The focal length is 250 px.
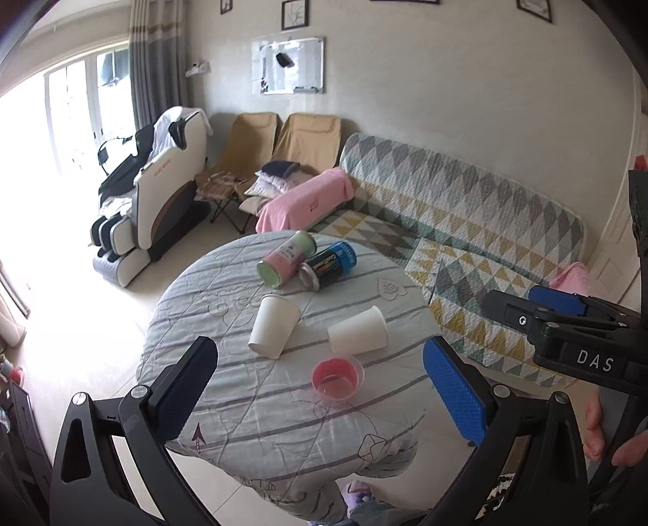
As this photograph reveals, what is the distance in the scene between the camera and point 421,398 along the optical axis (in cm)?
32.5

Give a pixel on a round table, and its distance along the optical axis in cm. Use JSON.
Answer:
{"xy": [227, 316], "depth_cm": 43.7}

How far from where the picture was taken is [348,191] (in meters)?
1.391

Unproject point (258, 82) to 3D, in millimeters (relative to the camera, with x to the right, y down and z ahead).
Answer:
(-469, -1462, 1545)

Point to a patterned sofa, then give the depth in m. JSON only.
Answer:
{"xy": [465, 226], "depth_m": 1.135}

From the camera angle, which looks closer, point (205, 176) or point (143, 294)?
point (143, 294)

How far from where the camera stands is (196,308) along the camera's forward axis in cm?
44.5

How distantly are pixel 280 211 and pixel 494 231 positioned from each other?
3.546 ft

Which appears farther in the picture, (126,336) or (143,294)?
(143,294)

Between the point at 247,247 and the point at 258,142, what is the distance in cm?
158.3

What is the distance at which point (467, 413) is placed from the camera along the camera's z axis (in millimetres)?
66

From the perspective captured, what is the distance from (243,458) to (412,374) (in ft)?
0.936

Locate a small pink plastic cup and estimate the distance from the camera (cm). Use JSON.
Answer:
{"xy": [337, 378], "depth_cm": 35.1}

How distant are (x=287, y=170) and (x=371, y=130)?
0.594m

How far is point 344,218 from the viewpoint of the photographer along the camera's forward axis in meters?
1.352

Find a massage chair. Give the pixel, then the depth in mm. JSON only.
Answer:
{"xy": [154, 202], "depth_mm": 1391}

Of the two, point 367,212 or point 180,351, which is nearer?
point 180,351

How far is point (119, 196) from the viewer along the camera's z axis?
1.478m

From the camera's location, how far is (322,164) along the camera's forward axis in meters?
1.560

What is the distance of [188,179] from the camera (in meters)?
1.697

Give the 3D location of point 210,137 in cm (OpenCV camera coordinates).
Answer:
(-112.2, -134.6, 218.8)
